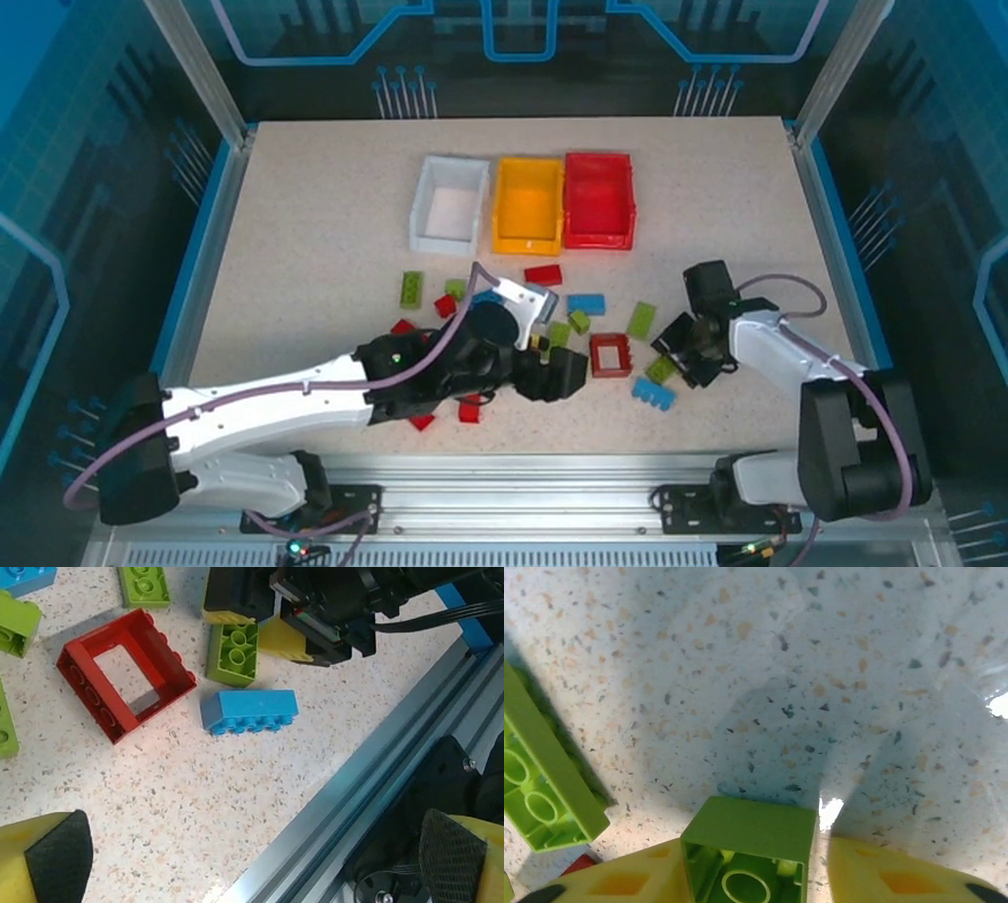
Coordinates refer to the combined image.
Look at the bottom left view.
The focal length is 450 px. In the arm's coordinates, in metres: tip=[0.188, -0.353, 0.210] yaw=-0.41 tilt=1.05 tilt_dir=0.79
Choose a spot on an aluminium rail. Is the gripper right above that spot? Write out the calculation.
Aluminium rail: at (344, 834)
Spot straight below the gripper: (67, 873)
Offset right in the picture ≈ 0.201 m
Offset up in the picture ≈ 0.035 m
Picture right, in the arm's axes = (cos(yaw), sin(yaw)) = (cos(-0.41), sin(-0.41)) = (0.917, -0.399)
Picture up, in the arm's axes = (-sin(yaw), cos(yaw)) = (0.399, 0.917)
Move = offset right × picture right + offset up × picture up = 0.201 × (0.917, -0.399) + 0.035 × (0.399, 0.917) = (0.198, -0.048) m
Goal = tip + move = (0.188, -0.353) + (0.198, -0.048) = (0.386, -0.401) m
Length of the move = √(0.198² + (-0.048)²) = 0.204 m
Lined up (within 0.02 m)? 0.204 ≥ 0.02, so no
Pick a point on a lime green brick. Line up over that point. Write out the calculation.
Lime green brick: at (231, 654)
Spot straight below the gripper: (67, 873)
Offset right in the picture ≈ 0.084 m
Offset up in the picture ≈ 0.151 m
Picture right, in the arm's axes = (cos(yaw), sin(yaw)) = (cos(-0.41), sin(-0.41)) = (0.917, -0.399)
Picture up, in the arm's axes = (-sin(yaw), cos(yaw)) = (0.399, 0.917)
Move = offset right × picture right + offset up × picture up = 0.084 × (0.917, -0.399) + 0.151 × (0.399, 0.917) = (0.137, 0.105) m
Goal = tip + move = (0.188, -0.353) + (0.137, 0.105) = (0.325, -0.248) m
Length of the move = √(0.137² + 0.105²) = 0.173 m
Lined up already (within 0.02 m)? 0.173 ≥ 0.02, so no
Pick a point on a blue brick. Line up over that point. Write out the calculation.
Blue brick: at (250, 710)
Spot straight below the gripper: (67, 873)
Offset right in the picture ≈ 0.095 m
Offset up in the picture ≈ 0.106 m
Picture right, in the arm's axes = (cos(yaw), sin(yaw)) = (cos(-0.41), sin(-0.41)) = (0.917, -0.399)
Picture up, in the arm's axes = (-sin(yaw), cos(yaw)) = (0.399, 0.917)
Move = offset right × picture right + offset up × picture up = 0.095 × (0.917, -0.399) + 0.106 × (0.399, 0.917) = (0.129, 0.059) m
Goal = tip + move = (0.188, -0.353) + (0.129, 0.059) = (0.317, -0.294) m
Length of the move = √(0.129² + 0.059²) = 0.142 m
Lined up already (within 0.02 m)? 0.142 ≥ 0.02, so no
